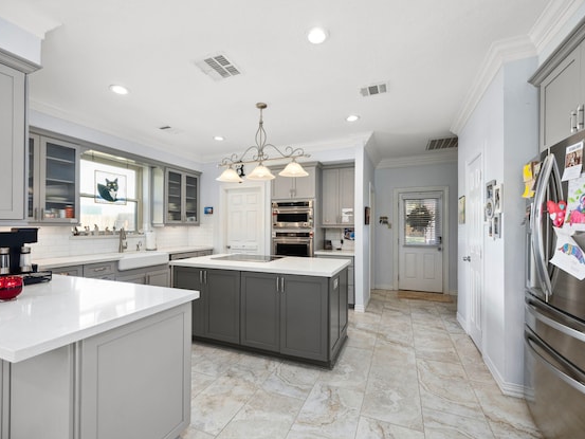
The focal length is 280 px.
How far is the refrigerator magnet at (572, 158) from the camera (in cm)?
146.0
